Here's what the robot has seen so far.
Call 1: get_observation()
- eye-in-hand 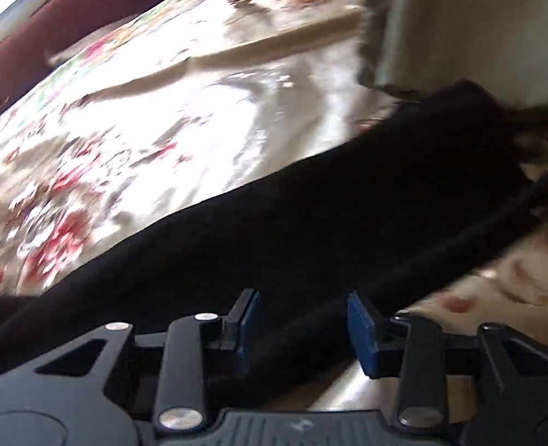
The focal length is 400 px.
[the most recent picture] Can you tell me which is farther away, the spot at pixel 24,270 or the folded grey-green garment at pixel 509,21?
The spot at pixel 24,270
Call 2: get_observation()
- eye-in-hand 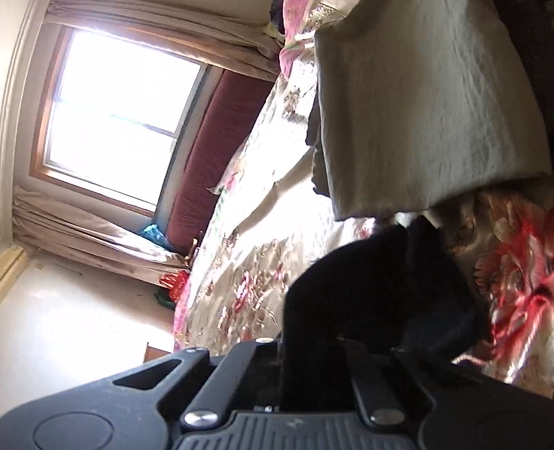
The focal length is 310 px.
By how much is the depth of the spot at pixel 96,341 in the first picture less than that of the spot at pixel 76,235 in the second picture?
244.8 centimeters
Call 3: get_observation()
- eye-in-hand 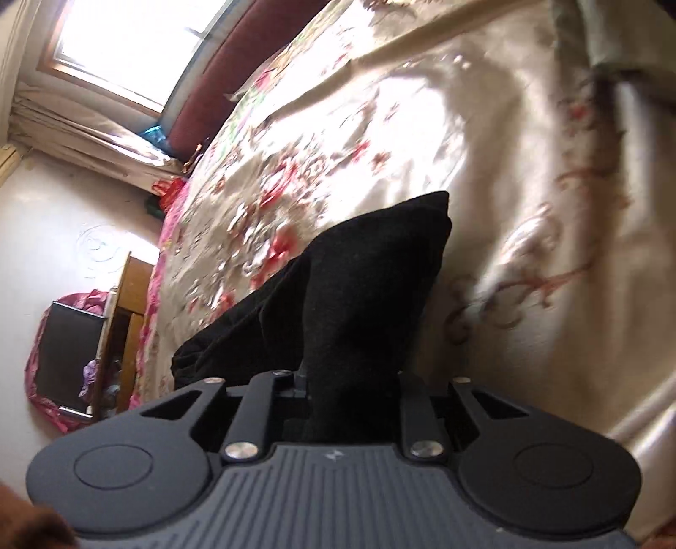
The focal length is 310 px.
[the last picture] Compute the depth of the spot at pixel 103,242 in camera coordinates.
198.0 centimeters
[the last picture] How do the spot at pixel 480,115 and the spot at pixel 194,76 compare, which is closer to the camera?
The spot at pixel 480,115
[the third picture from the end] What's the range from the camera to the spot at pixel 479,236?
15.5 centimeters
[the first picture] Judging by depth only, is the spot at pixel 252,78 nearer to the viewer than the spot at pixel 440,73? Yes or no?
No
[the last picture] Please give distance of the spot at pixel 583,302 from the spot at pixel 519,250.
4.7 centimeters
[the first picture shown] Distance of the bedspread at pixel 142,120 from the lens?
50.1 centimeters
